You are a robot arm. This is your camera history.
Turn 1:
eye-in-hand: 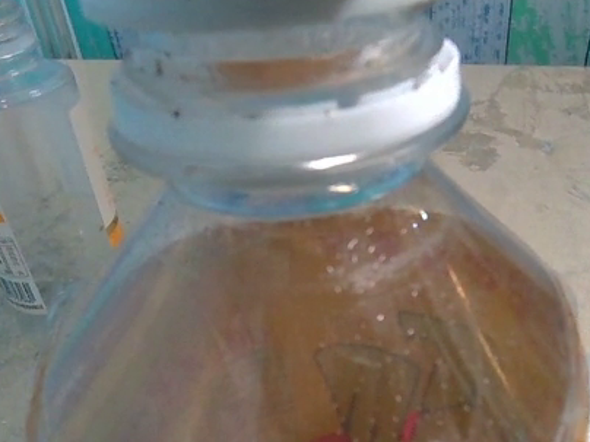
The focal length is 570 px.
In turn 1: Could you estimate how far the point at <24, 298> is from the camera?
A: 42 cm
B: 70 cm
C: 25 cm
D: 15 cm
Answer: C: 25 cm
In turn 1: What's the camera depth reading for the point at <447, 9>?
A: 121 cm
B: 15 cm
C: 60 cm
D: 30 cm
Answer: C: 60 cm
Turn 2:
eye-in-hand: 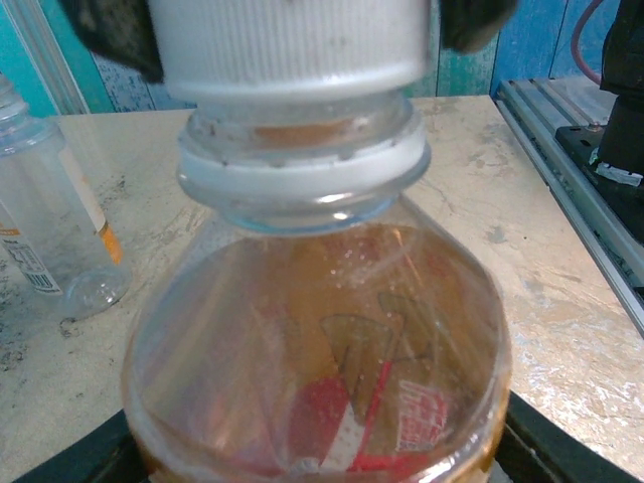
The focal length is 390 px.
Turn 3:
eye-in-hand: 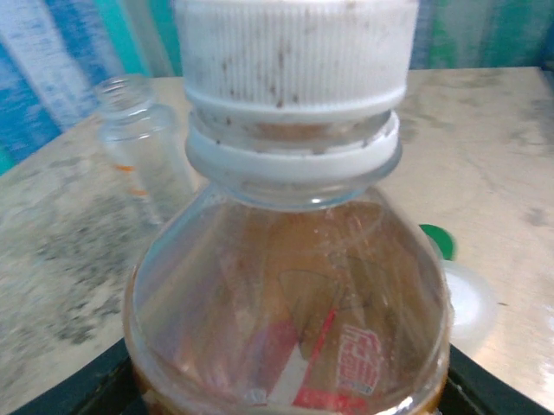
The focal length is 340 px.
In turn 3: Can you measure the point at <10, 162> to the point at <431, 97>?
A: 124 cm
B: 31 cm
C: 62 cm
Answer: C: 62 cm
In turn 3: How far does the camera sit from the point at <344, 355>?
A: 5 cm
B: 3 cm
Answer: A: 5 cm
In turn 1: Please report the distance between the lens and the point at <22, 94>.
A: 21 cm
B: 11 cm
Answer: A: 21 cm
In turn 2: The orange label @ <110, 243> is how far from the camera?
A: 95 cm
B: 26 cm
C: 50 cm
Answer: B: 26 cm
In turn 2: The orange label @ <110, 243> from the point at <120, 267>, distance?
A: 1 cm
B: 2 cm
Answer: B: 2 cm
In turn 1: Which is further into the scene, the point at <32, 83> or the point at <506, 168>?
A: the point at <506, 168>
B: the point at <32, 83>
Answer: A: the point at <506, 168>
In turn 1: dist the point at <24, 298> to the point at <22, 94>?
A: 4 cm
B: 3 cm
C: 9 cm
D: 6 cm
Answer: C: 9 cm
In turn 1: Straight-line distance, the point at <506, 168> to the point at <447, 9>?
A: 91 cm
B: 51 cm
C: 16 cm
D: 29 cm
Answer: D: 29 cm
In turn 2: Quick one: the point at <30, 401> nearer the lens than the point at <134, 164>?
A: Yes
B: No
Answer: A: Yes
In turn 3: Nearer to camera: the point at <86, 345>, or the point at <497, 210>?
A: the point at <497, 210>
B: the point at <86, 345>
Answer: B: the point at <86, 345>
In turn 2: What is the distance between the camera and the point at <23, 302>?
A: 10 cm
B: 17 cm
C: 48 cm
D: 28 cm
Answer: D: 28 cm
